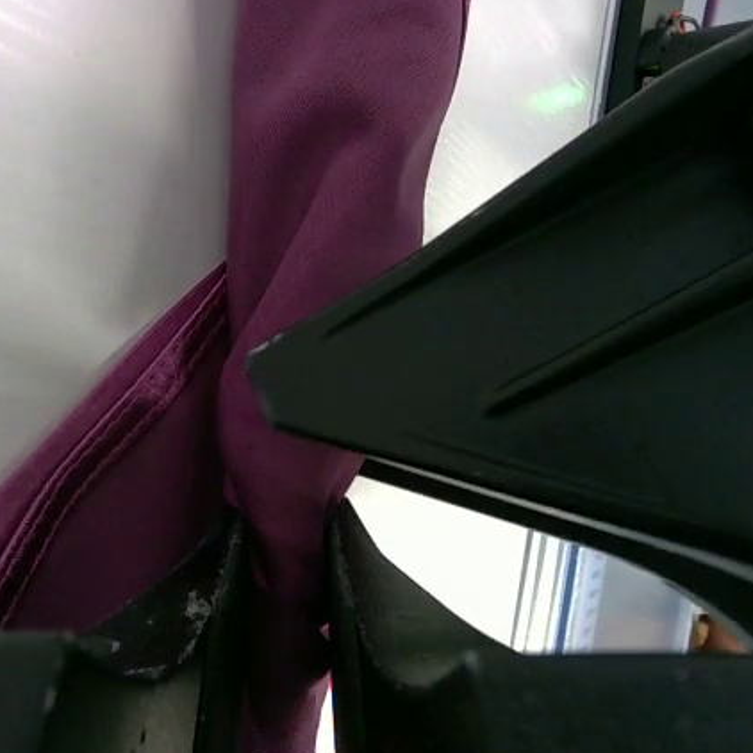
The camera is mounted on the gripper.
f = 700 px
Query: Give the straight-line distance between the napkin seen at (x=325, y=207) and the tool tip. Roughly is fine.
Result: Estimated at 62mm.
